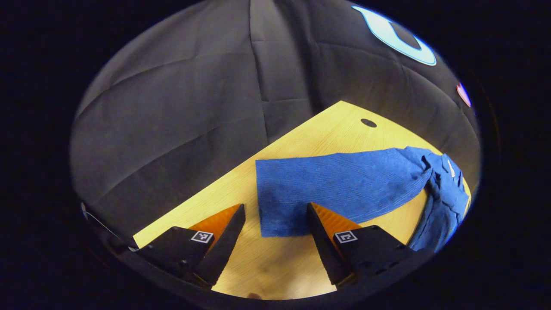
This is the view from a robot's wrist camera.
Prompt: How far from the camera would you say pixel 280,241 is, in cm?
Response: 13.1

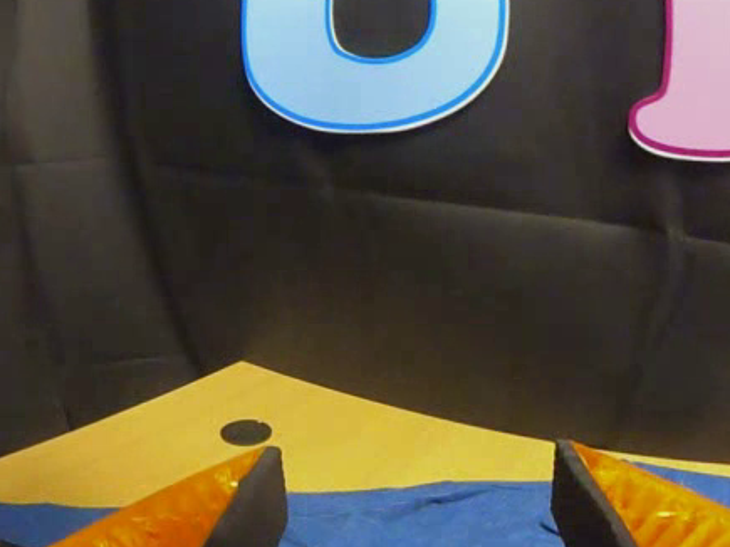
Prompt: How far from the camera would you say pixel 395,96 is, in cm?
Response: 47.7

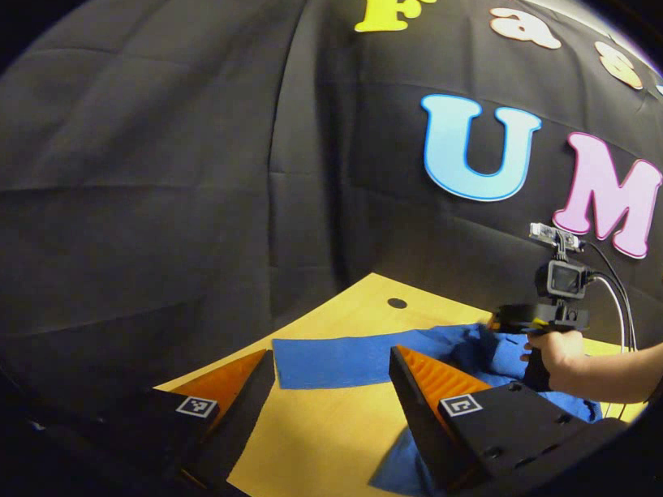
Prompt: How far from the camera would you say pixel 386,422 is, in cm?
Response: 30.0

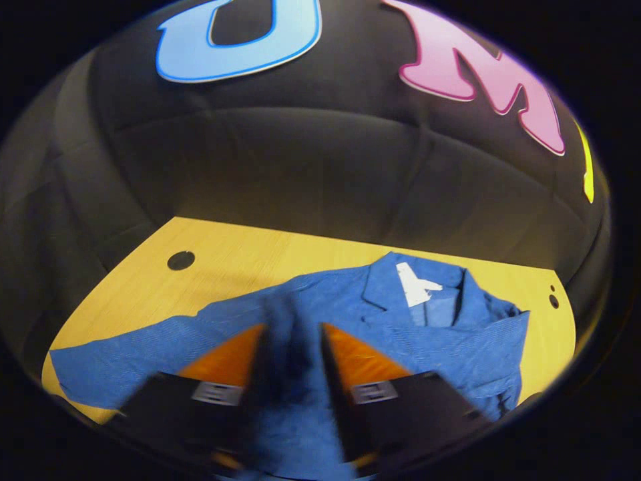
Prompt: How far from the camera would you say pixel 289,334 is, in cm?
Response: 24.0

